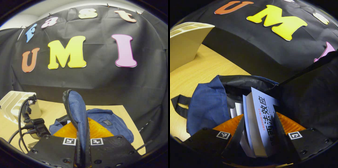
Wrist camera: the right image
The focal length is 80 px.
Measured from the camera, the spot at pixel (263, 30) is 329 millimeters away.
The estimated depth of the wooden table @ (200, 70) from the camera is 228 millimeters.
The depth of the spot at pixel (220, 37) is 357 millimeters.
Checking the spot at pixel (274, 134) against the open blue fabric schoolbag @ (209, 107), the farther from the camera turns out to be the open blue fabric schoolbag @ (209, 107).
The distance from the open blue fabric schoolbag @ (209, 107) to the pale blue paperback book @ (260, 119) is 115 millimeters.
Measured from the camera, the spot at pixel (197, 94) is 139 millimeters away.
